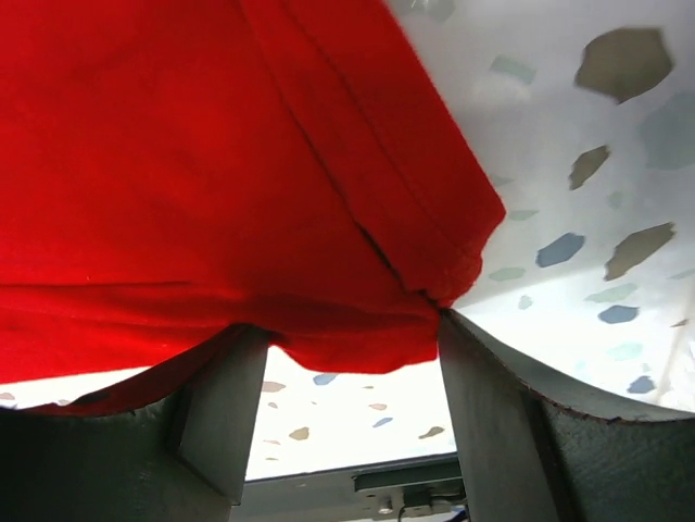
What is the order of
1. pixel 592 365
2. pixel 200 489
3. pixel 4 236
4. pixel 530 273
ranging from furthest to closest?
pixel 592 365 → pixel 530 273 → pixel 4 236 → pixel 200 489

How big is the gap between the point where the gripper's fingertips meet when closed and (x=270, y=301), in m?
0.030

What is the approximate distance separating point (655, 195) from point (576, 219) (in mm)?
21

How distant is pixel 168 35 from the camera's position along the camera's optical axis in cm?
8.3

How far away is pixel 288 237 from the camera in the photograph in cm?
11.7

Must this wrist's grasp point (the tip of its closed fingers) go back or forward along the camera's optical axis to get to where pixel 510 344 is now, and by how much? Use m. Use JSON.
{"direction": "forward", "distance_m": 0.025}

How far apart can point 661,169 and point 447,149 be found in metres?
0.061

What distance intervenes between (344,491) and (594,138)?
28.0 centimetres

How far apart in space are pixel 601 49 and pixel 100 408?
0.117 meters

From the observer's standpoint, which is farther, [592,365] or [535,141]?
[592,365]

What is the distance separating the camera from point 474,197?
0.111 metres

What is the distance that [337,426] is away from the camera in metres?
0.229

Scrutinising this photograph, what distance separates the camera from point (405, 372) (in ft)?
0.619

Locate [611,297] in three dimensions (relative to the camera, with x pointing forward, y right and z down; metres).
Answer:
(0.154, 0.093, 0.011)

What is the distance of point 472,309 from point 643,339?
0.081 metres

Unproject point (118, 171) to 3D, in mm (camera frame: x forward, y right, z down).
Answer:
(104, -58, -24)

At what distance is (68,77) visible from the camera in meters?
0.088

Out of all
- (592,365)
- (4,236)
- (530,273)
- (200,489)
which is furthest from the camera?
(592,365)

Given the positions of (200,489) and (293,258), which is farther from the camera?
(293,258)

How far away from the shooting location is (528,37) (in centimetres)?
8.7

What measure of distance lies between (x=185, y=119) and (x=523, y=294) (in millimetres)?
120

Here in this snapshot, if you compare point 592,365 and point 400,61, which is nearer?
point 400,61

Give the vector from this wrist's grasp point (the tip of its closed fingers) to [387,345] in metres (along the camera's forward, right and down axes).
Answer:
(0.001, 0.012, 0.009)

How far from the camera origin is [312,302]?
0.442 feet

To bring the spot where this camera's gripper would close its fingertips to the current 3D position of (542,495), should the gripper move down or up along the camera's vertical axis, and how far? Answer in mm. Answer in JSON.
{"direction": "down", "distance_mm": 19}

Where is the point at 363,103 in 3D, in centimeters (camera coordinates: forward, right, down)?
(9.4, 0.2, -3.6)

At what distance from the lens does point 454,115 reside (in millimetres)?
99
